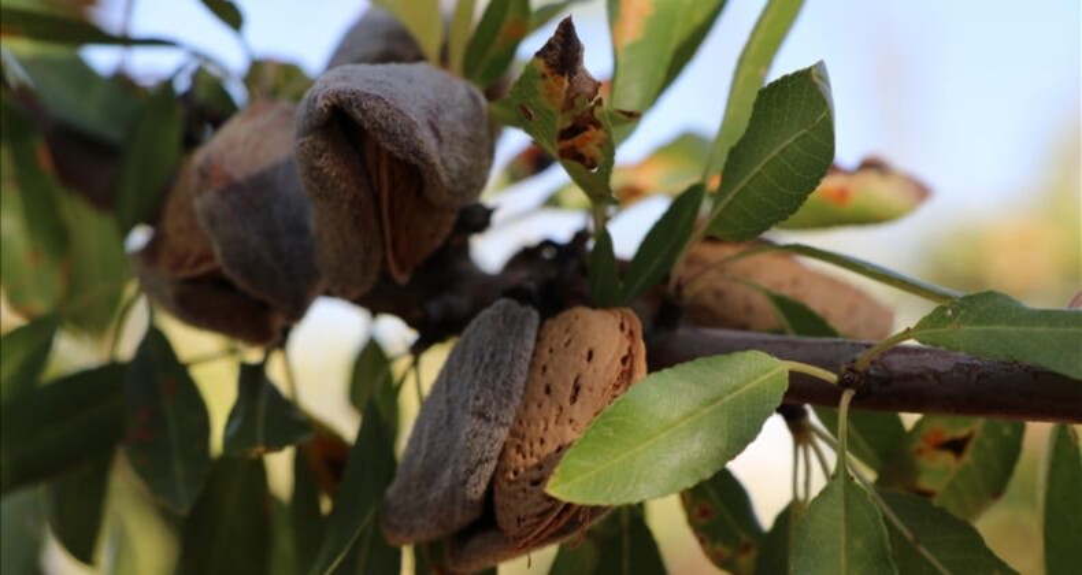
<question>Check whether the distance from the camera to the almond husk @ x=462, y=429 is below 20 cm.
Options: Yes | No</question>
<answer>No</answer>
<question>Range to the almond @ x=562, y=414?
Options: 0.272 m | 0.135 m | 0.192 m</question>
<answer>0.272 m</answer>
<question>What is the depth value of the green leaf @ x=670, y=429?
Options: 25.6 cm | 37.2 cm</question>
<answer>25.6 cm</answer>
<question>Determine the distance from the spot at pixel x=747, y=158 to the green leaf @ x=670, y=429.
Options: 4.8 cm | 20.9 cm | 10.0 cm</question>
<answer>4.8 cm</answer>
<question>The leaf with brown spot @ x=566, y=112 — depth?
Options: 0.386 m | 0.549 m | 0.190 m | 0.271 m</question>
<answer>0.271 m</answer>
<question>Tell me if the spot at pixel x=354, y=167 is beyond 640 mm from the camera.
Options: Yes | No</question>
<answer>No</answer>
